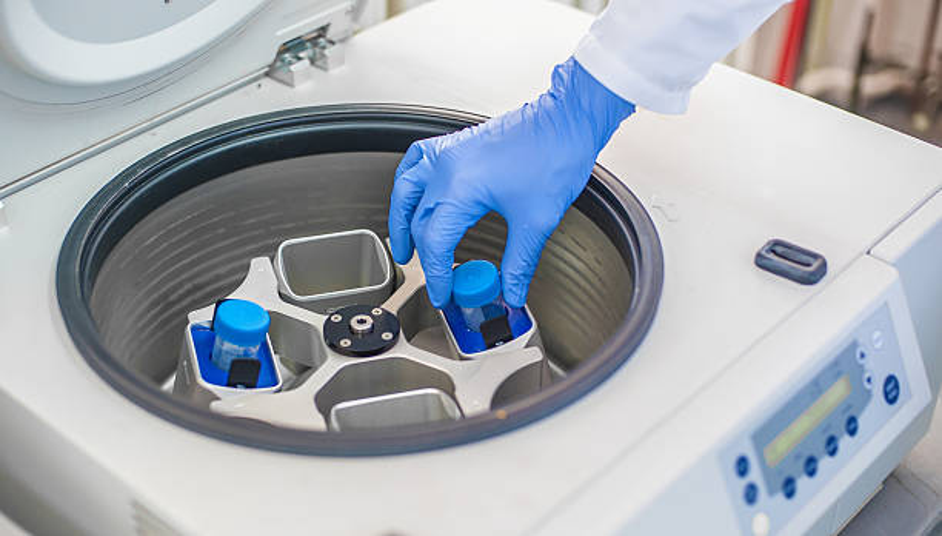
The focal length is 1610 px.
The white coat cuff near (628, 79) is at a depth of 97.6 centimeters.
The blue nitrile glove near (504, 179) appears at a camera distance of 99.8 centimeters.
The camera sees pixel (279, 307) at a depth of 100.2 centimeters.
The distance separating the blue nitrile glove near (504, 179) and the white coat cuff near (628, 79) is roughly 9.8 centimeters.
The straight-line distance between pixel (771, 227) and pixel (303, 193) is 31.7 centimeters.
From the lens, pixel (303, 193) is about 108.3 centimeters away.
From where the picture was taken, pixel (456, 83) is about 110.1 centimeters away.
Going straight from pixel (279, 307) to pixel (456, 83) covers 21.1 centimeters.
